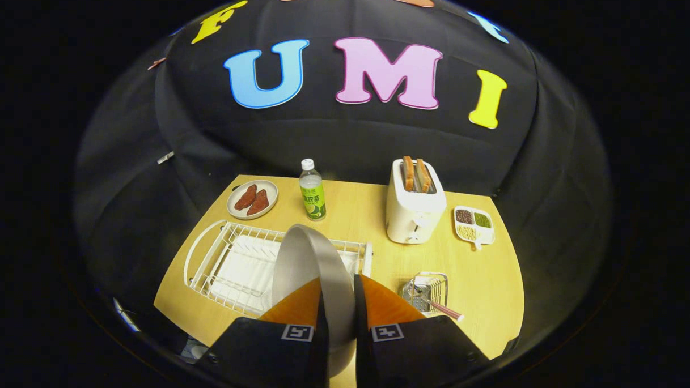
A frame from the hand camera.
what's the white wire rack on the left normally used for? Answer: holding dishes while they dry
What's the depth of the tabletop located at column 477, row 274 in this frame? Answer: 0.358 m
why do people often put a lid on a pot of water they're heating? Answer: so it boils faster
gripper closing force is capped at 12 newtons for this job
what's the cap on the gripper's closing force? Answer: 12 newtons
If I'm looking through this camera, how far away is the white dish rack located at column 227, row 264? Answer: 0.405 m
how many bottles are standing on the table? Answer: there's just one bottle.
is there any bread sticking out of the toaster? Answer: yes, there is
